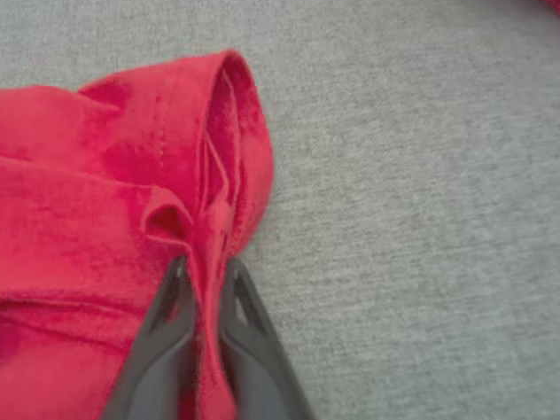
Between point (55, 322) and point (17, 111), what's closest to the camera?
I'd say point (55, 322).
Depth reading at point (244, 270)?
About 9.4 centimeters from the camera.
In the actual world, point (275, 151) is how far from point (105, 348)?
About 7.3 centimeters apart.
5 centimeters: is point (105, 348) farther than that from the camera? True or false?
True.
Give the depth of point (551, 159) relative to the camera.
Maybe 13.7 centimeters.
